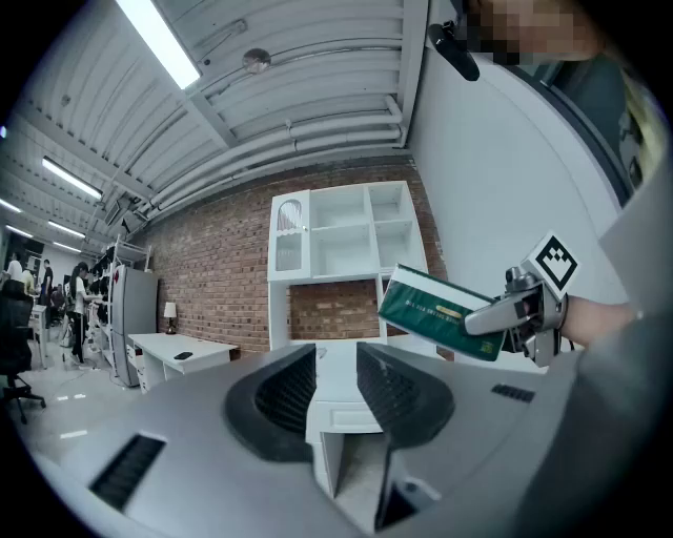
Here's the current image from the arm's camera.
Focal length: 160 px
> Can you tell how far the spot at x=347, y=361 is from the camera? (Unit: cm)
89.5 centimeters
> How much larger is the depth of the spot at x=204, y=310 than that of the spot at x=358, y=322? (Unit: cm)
22.6 centimeters
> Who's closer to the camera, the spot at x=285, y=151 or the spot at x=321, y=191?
the spot at x=321, y=191
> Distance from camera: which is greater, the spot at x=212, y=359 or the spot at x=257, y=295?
the spot at x=257, y=295
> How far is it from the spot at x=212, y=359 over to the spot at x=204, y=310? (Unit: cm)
72.9 centimeters
